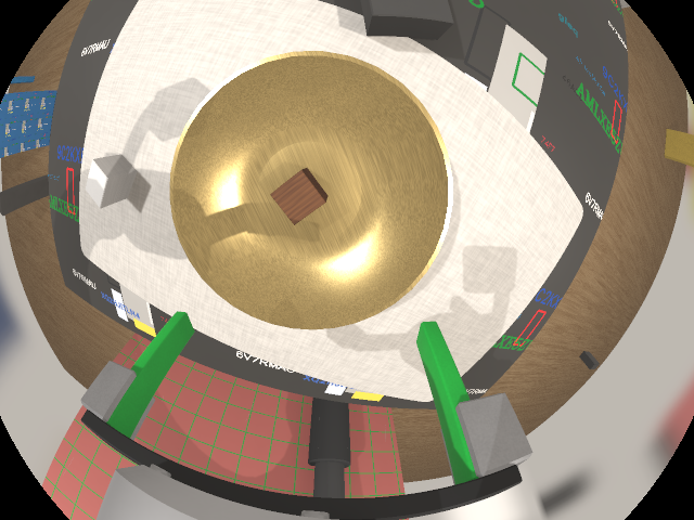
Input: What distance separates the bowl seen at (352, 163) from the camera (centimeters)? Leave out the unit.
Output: 14.8
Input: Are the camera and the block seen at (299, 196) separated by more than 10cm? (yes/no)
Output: yes
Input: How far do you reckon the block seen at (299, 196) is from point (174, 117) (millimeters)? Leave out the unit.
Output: 131
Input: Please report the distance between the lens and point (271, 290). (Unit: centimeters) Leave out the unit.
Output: 16.6
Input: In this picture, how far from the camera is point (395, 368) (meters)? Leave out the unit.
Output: 0.241
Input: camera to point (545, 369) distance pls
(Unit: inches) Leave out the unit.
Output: 59.7
